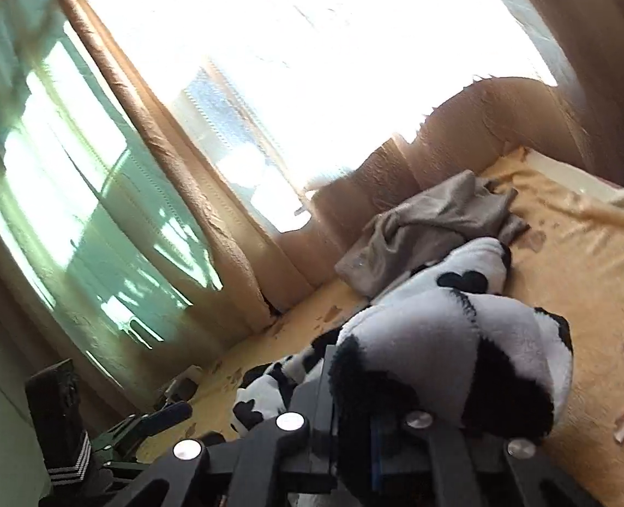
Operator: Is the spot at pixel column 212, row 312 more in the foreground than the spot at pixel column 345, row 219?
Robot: No
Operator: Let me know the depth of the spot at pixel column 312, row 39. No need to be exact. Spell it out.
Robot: Fifty-two centimetres
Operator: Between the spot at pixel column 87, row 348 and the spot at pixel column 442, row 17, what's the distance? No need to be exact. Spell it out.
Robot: One hundred twenty-six centimetres
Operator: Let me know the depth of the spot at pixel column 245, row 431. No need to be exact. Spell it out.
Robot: Thirty-seven centimetres
